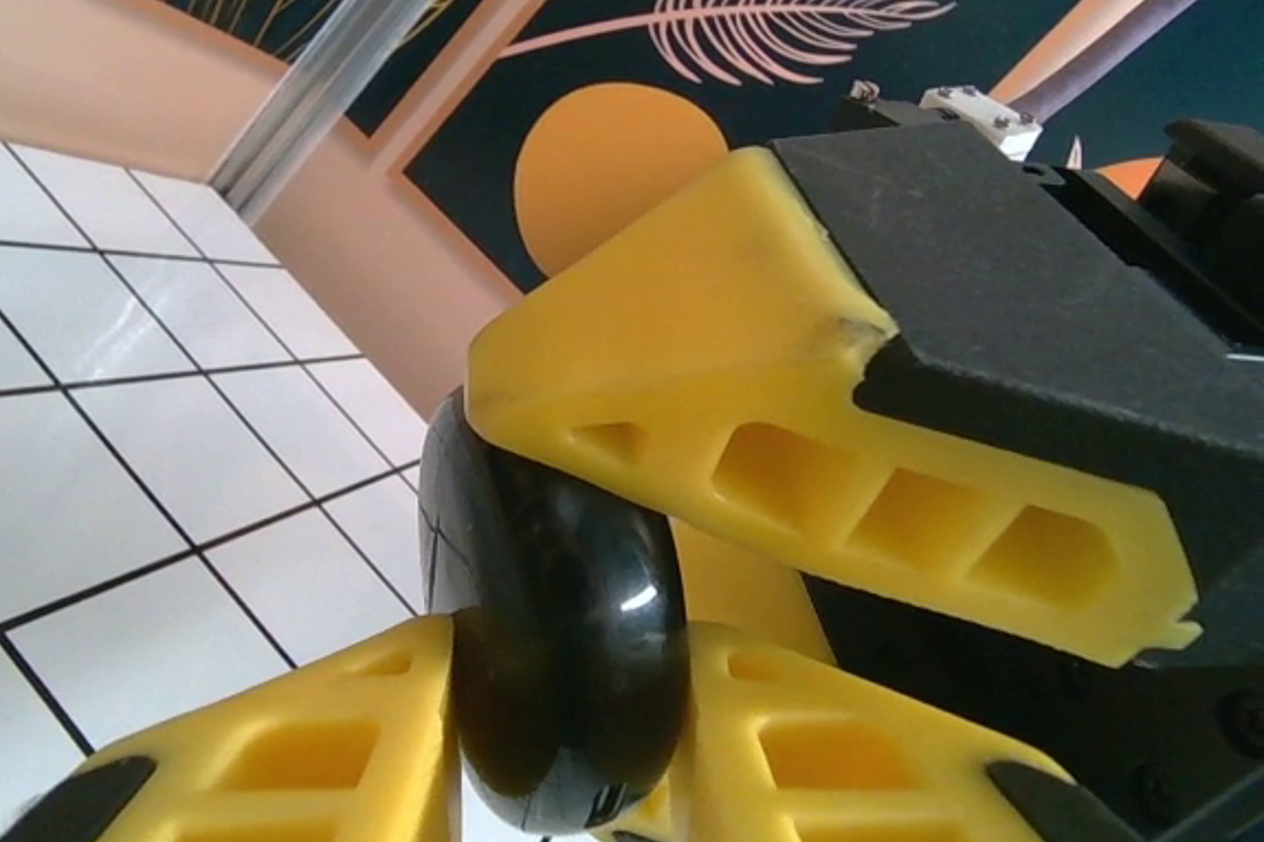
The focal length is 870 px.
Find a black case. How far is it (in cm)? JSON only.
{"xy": [557, 632], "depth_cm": 7.4}
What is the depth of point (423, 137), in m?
0.74
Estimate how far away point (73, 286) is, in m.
0.46
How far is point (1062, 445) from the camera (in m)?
0.07
